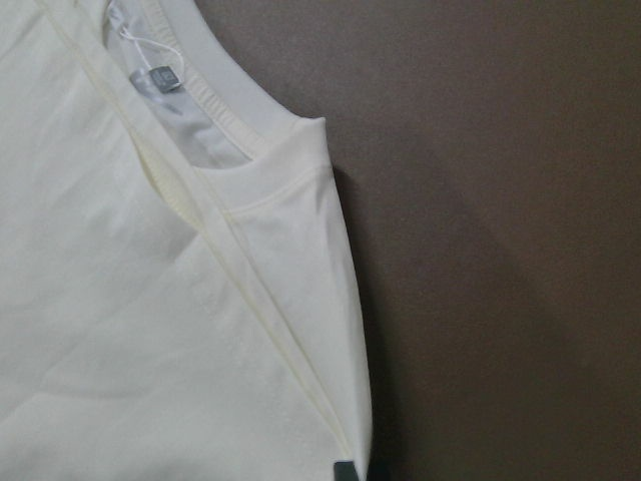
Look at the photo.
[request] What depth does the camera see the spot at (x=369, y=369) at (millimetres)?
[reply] Roughly 206 millimetres from the viewpoint.
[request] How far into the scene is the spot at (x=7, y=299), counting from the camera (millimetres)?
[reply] The camera is 239 millimetres from the spot at (x=7, y=299).
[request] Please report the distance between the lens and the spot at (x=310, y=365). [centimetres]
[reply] Maybe 19.4 centimetres.
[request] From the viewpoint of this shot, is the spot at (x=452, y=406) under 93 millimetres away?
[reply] No.
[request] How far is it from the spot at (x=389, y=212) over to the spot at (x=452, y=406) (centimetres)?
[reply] 8.8 centimetres
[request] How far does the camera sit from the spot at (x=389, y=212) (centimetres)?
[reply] The depth is 21.4 centimetres.
